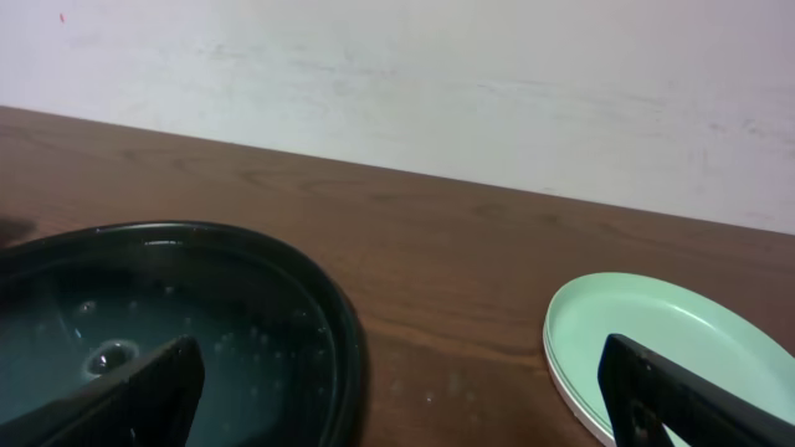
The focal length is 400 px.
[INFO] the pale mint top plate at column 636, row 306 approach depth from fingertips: 22.3 centimetres
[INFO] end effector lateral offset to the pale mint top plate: right: 21.4 centimetres
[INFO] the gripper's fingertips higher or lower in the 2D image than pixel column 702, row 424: higher
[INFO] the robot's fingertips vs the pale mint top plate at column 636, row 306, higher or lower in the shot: lower
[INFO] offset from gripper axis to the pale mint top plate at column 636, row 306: right: 21.4 centimetres, then down: 14.5 centimetres
